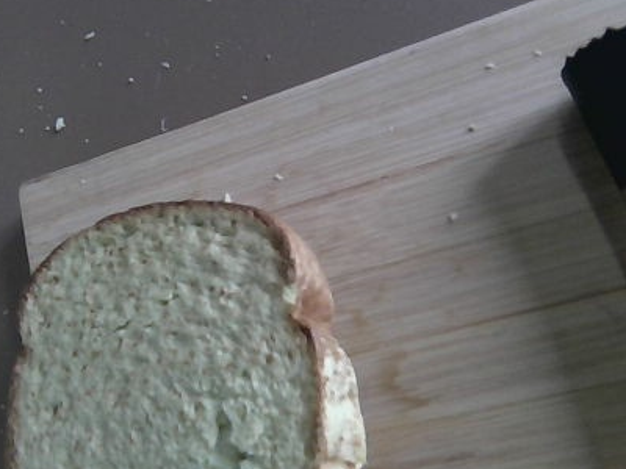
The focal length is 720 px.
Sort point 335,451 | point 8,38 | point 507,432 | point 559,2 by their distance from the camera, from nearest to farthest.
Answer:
point 335,451, point 507,432, point 559,2, point 8,38

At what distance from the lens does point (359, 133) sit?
22.2 cm

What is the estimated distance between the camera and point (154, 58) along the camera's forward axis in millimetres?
268

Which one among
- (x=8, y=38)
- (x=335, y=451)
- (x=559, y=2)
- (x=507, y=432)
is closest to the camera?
(x=335, y=451)

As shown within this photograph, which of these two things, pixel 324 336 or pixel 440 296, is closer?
pixel 324 336

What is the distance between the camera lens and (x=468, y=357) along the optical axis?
20.2cm

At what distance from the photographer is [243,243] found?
184 mm

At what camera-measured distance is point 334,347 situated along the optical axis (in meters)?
0.175

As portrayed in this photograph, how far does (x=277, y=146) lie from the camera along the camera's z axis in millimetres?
228

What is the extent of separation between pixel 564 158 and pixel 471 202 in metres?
0.027

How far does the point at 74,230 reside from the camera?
0.242 meters

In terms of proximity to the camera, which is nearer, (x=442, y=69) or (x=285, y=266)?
(x=285, y=266)

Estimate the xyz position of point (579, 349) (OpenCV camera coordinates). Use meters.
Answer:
(0.070, 0.030, 0.195)

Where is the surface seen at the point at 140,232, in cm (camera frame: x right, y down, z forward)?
(-4.7, -0.1, 19.5)

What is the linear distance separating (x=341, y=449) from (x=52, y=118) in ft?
0.587

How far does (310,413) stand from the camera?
0.167 meters

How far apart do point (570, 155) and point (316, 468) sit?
0.363 feet

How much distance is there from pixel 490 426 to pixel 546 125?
0.277 feet

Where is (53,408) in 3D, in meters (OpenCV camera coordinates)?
(-0.070, 0.048, 0.191)

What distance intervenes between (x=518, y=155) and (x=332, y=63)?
2.91 inches

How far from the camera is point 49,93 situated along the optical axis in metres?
0.277

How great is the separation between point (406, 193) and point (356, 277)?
29mm

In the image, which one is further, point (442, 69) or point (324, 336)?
point (442, 69)
